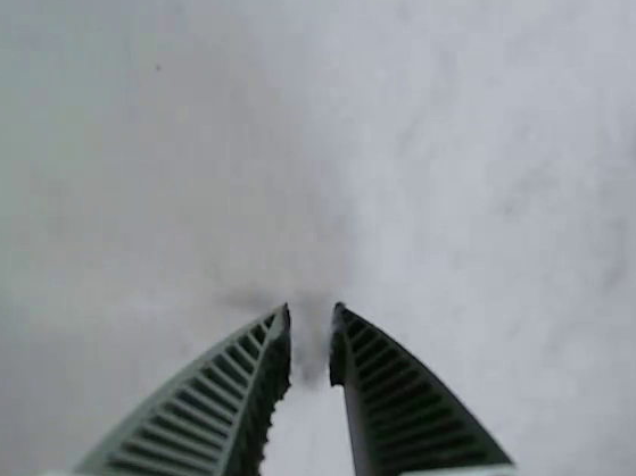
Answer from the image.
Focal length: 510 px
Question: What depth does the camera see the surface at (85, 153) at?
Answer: about 12.0cm

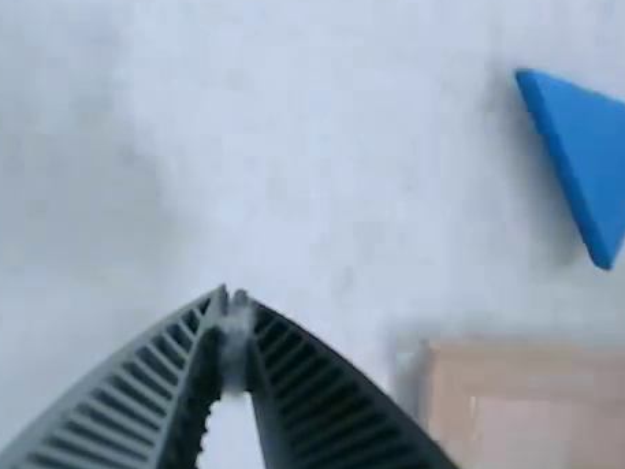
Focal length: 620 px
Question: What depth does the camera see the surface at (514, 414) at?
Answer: about 15.8cm

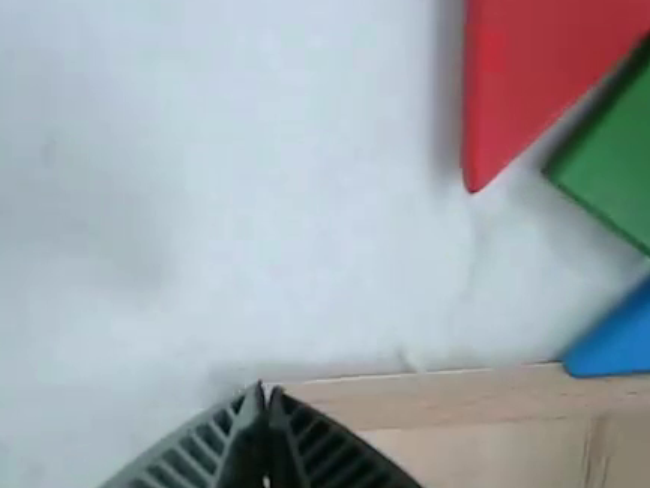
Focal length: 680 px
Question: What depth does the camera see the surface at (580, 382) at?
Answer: about 16.3cm

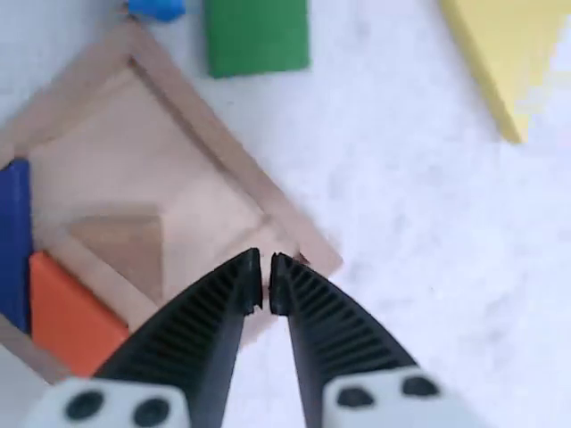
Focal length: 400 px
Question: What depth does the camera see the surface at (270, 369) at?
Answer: about 17.3cm

